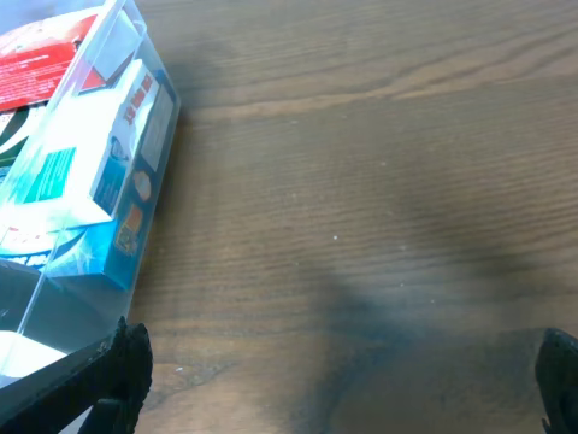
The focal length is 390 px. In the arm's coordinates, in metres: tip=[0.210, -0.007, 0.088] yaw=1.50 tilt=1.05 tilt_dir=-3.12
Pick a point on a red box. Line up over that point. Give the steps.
Red box: pixel (13, 70)
Going straight down, the gripper lands at: (376, 421)
Offset right in the image ≈ -0.199 m
Offset up in the image ≈ 0.172 m
Image right, in the arm's axes = (cos(yaw), sin(yaw)) = (cos(1.50), sin(1.50)) = (0.071, 0.997)
Image up, in the arm's axes = (-sin(yaw), cos(yaw)) = (-0.997, 0.071)
Move = offset right × image right + offset up × image up = -0.199 × (0.071, 0.997) + 0.172 × (-0.997, 0.071) = (-0.186, -0.186) m
Target = tip + move = (0.210, -0.007) + (-0.186, -0.186) = (0.024, -0.193) m
Length of the move = √((-0.186)² + (-0.186)²) = 0.263 m
Lined up already (within 0.02 m)? 0.263 ≥ 0.02, so no
